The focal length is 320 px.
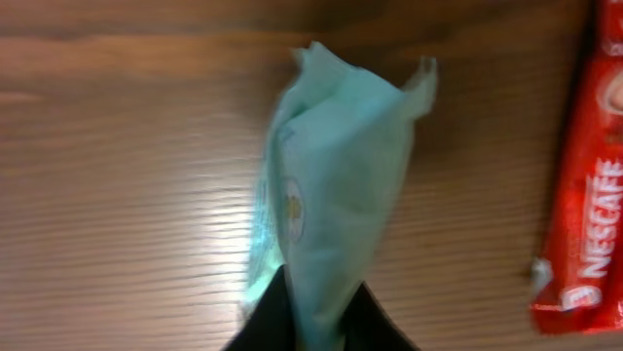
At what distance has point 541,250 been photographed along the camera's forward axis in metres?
0.143

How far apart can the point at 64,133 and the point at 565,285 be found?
22.4 cm

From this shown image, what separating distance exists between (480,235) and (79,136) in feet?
0.590

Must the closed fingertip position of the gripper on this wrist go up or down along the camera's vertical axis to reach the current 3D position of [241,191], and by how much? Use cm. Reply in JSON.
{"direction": "up", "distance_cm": 2.7}

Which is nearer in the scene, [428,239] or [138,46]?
[138,46]

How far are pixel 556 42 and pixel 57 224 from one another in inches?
8.79

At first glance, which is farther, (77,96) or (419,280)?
(419,280)

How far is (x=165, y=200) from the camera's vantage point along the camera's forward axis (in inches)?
5.49

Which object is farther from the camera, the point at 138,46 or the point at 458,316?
the point at 458,316

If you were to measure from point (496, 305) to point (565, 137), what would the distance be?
0.083 meters

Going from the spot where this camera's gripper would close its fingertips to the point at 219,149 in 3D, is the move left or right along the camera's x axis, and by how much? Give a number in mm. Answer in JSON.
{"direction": "left", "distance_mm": 37}

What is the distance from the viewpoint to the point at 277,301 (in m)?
0.070

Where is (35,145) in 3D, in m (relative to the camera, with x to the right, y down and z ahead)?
(-0.117, -0.012, 0.133)

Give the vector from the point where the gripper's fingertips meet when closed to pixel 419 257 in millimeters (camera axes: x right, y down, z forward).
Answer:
(51, 4, 51)

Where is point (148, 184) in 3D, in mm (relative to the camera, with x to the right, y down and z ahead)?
(-70, 5, 138)

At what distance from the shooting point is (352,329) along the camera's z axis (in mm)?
62

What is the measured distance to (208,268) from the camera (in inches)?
5.85

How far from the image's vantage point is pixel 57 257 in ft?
0.486

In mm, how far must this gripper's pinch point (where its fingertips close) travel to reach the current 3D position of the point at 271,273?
54

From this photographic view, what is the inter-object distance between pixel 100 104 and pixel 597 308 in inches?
8.91

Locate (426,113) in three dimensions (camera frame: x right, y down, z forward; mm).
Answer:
(48, -24, 127)

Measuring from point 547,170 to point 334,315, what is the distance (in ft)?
0.391

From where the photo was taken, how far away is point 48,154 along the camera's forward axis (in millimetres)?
134

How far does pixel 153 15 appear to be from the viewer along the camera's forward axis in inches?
4.68

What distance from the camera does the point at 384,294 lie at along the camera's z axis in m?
0.151
